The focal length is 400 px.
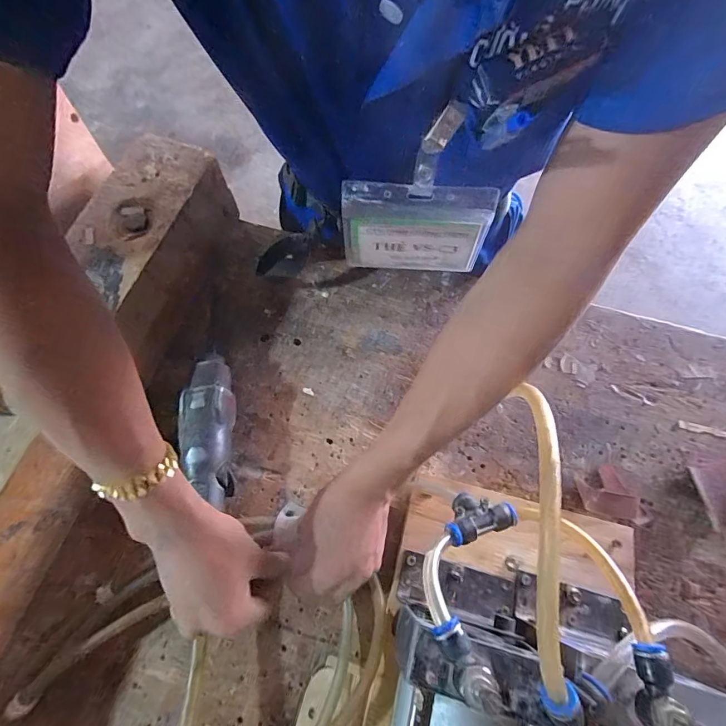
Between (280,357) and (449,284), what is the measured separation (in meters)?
0.231

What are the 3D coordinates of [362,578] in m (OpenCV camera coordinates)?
(-0.001, 0.172, 0.323)

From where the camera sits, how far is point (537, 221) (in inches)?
10.02

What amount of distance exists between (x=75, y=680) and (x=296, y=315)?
0.399m

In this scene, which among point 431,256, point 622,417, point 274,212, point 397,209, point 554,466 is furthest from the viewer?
point 274,212

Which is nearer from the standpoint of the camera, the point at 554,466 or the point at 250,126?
the point at 554,466

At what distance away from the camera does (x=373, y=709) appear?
12.84 inches

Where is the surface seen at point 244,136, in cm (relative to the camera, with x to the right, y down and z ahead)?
(-53.0, -101.0, 180.4)

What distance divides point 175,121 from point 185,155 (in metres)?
1.645

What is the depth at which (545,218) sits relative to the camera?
0.810ft

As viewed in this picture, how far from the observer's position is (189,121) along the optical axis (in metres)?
1.798

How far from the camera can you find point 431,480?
410mm

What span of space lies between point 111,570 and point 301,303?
1.107ft

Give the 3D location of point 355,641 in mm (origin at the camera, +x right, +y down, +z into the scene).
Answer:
(-7, 248, 360)

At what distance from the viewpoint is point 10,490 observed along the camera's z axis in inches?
12.80

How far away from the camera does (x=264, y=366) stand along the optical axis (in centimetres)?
47.2

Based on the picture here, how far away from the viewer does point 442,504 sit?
1.285 feet

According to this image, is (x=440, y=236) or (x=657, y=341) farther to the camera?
(x=657, y=341)

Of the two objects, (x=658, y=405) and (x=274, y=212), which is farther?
(x=274, y=212)

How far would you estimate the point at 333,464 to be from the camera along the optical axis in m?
0.425

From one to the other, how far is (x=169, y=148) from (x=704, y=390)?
684mm

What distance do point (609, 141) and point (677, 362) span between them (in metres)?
0.389

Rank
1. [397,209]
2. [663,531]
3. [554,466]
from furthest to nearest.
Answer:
[663,531] > [397,209] > [554,466]
